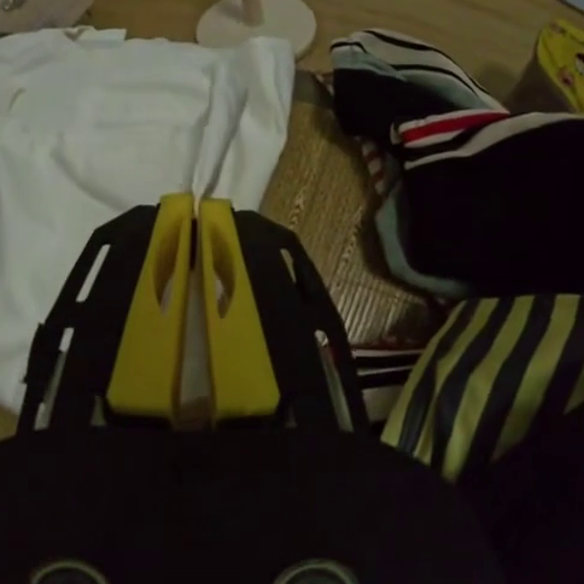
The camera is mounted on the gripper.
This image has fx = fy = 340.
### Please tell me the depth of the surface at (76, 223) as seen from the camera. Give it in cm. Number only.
35.0

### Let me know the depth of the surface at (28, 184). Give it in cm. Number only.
35.3

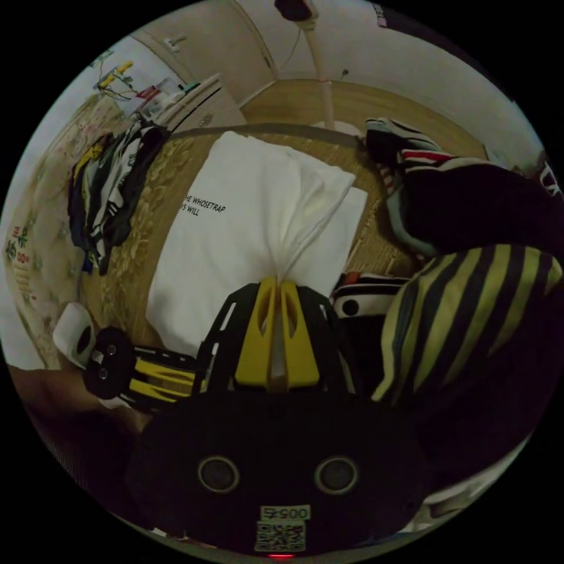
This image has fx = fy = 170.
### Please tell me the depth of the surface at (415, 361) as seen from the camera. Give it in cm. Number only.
11.6

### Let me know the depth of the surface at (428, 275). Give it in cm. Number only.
14.1

